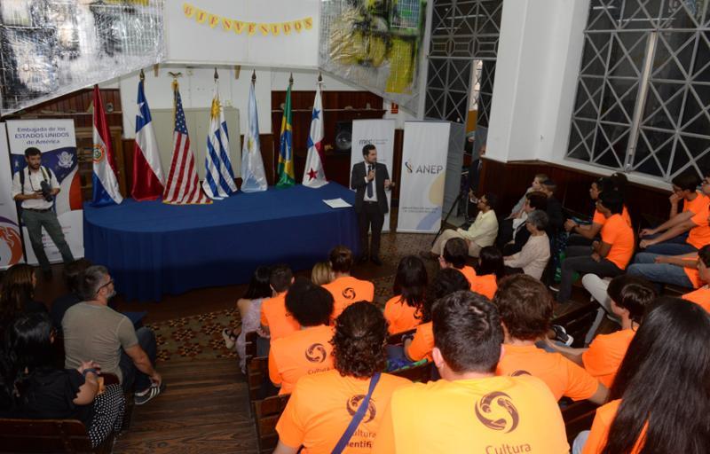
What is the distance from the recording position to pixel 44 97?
17.7 ft

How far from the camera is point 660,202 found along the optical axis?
5.38 meters

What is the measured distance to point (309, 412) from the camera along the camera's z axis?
5.64 ft

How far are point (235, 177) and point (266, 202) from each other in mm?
2074

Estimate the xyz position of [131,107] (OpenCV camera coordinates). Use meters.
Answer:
(-2.90, -1.55, 6.78)

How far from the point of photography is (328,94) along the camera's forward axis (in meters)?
8.29

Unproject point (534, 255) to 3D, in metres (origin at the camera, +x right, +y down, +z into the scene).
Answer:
(1.58, 0.25, 4.60)

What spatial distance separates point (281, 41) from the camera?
634cm

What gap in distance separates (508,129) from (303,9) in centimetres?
290

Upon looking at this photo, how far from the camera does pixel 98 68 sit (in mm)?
5559

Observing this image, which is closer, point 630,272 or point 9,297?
point 9,297

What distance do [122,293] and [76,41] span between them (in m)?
2.70

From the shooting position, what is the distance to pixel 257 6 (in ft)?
19.8

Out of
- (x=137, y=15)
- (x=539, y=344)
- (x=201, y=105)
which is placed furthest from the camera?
(x=201, y=105)

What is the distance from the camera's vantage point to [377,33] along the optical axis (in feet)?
24.3

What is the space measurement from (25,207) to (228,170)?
2083 millimetres

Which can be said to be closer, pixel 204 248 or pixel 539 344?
pixel 539 344

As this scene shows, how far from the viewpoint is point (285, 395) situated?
221 cm

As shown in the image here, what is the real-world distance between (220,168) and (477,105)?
12.7 ft

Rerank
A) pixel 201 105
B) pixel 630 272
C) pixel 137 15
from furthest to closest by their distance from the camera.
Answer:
pixel 201 105, pixel 137 15, pixel 630 272

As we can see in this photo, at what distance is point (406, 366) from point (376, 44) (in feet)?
19.3

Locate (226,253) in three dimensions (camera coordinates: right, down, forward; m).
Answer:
(-1.26, 0.26, 5.14)

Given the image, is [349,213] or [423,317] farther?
[349,213]
